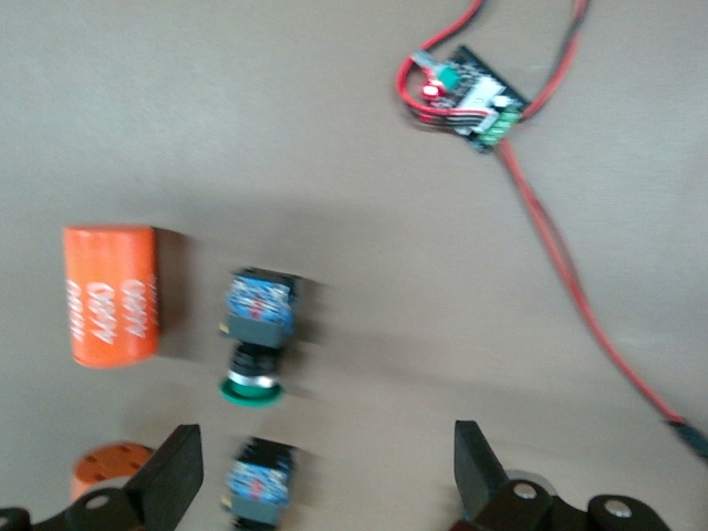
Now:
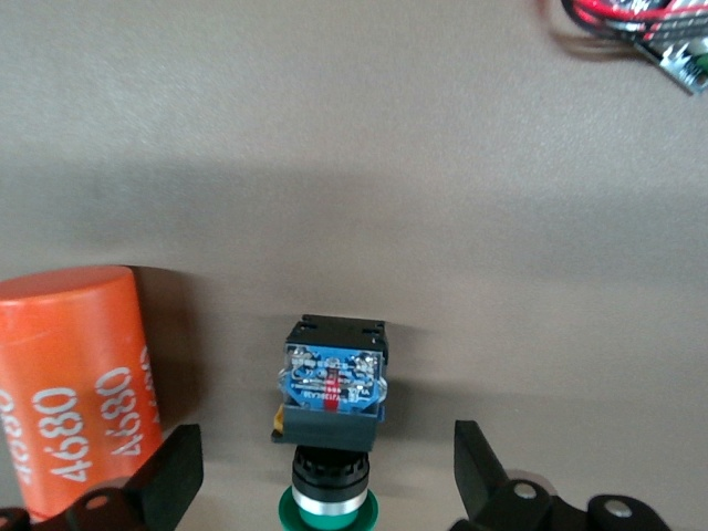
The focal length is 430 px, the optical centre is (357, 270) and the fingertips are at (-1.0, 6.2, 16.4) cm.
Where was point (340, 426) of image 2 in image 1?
[259, 329]
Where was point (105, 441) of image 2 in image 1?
[126, 323]
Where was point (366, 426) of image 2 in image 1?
[275, 331]
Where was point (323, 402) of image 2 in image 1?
[250, 313]
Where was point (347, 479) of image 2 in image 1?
[262, 365]
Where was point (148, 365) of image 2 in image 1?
[155, 287]
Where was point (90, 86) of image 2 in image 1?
[142, 119]
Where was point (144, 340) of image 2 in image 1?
[154, 271]
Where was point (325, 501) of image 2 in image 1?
[246, 376]
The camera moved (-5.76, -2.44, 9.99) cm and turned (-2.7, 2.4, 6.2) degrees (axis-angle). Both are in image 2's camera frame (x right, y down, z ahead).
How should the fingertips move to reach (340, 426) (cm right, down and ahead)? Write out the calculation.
Match in image 1: (259, 329)
Lens distortion: small
Without the rotation = (259, 329) rotated by (2.7, -2.4, -6.2) degrees = (246, 320)
Shift in y = 320 − 426 = -106 px
Pixels from centre = 320 − 270 = 50 px
Depth = (focal length × move down − pixels from centre × move ahead) / shift = (430 × (-2.44) − 50 × 9.99) / (-106) = (-1049.2 − 499.5) / (-106) = -1548.7 / (-106) = 14.6 cm
Right of the camera = (x − centre x) × depth / focal length = (340 − 357) × 14.6 / 430 = -0.6 cm
Down from the camera = (y − centre y) × depth / focal length = (426 − 270) × 14.6 / 430 = 5.3 cm
Offset = (right, down, depth) − fingertips = (-0.6, 5.3, 14.6) − (-1.0, 6.2, 16.4) = (0.4, -0.9, -1.8) cm
Between the fingers? maybe
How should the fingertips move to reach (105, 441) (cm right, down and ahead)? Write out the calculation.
Match in image 1: (126, 323)
Lens distortion: small
Without the rotation = (126, 323) rotated by (2.7, -2.4, -6.2) degrees = (110, 330)
Shift in y = 330 − 441 = -111 px
Pixels from centre = 330 − 270 = 60 px
Depth = (focal length × move down − pixels from centre × move ahead) / shift = (430 × (-2.44) − 60 × 9.99) / (-111) = (-1049.2 − 599.4) / (-111) = -1648.6 / (-111) = 14.9 cm
Right of the camera = (x − centre x) × depth / focal length = (105 − 357) × 14.9 / 430 = -8.7 cm
Down from the camera = (y − centre y) × depth / focal length = (441 − 270) × 14.9 / 430 = 5.9 cm
Offset = (right, down, depth) − fingertips = (-8.7, 5.9, 14.9) − (-1.0, 6.2, 16.4) = (-7.7, -0.3, -1.5) cm
Between the fingers? no
